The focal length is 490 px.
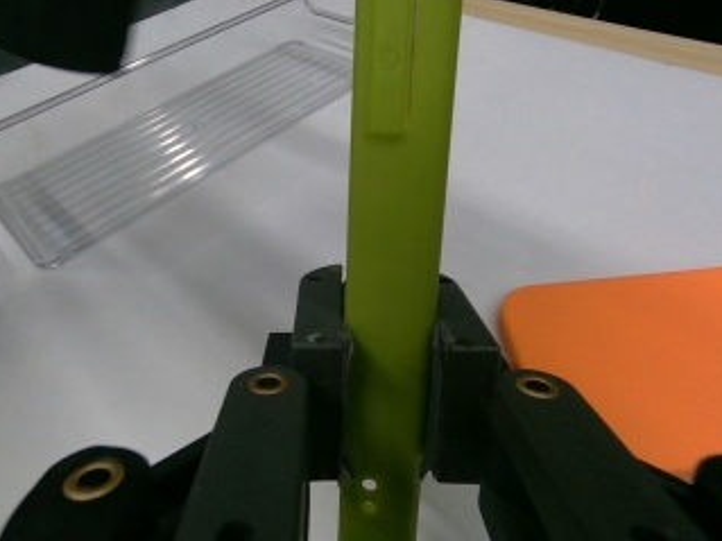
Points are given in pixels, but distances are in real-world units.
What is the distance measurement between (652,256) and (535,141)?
9.6 cm

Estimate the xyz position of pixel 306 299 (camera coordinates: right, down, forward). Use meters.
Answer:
(-0.010, 0.005, 0.088)

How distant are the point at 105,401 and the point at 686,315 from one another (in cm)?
22.1

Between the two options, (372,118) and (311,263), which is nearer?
(372,118)

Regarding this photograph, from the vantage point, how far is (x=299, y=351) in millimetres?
73

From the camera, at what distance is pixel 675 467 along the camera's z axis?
151 mm

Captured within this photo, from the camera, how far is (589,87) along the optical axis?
32.1 cm

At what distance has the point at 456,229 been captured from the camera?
0.24m

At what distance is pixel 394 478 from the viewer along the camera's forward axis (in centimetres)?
8.5

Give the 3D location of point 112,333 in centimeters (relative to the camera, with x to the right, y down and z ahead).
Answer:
(-10.9, 2.8, 20.7)

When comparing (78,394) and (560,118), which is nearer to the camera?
(78,394)

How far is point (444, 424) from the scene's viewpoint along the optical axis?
0.08 m

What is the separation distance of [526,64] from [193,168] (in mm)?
235

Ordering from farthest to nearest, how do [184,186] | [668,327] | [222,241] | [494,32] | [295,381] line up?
[494,32], [184,186], [222,241], [668,327], [295,381]

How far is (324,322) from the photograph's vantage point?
80mm

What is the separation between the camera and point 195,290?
0.726ft

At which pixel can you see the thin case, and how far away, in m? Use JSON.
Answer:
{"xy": [394, 225], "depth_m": 0.076}

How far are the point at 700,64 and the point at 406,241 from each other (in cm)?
41.1
